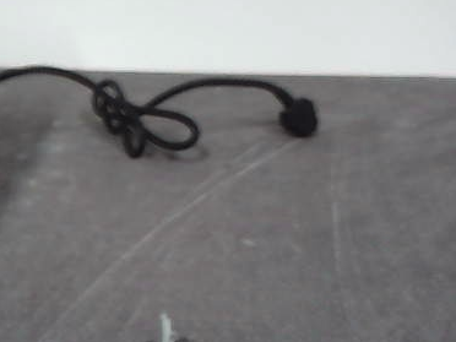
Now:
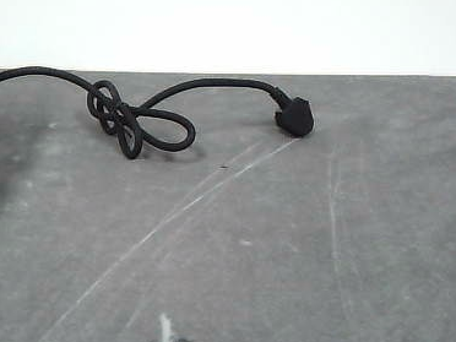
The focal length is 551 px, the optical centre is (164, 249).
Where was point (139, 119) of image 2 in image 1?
[142, 118]
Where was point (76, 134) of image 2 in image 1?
[80, 132]
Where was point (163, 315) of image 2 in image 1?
[164, 315]
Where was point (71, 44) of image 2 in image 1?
[76, 44]
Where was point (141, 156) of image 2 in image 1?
[144, 155]
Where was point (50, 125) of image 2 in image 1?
[54, 124]
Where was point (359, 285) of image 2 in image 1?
[361, 285]
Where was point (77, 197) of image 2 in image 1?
[80, 196]
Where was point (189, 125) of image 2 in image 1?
[192, 125]
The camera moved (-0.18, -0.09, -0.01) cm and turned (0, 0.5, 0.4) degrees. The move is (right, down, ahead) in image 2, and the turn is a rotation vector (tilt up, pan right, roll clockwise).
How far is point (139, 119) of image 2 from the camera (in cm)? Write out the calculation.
Match in image 1: (142, 118)
Lens distortion: small
Corrected for the turn = (142, 118) rotated by (0, -0.5, -0.4) degrees = (136, 118)
Shift in x = 136 - 139 = -3 px, too small to triangulate
Depth by eye: about 57.5 cm
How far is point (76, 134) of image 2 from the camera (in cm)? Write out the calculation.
Match in image 1: (80, 132)
Lens distortion: small
Corrected for the turn = (80, 132) rotated by (0, -0.5, -0.4) degrees = (74, 132)
Shift in x = 74 - 76 = -2 px, too small to triangulate
Depth by eye: about 54.2 cm
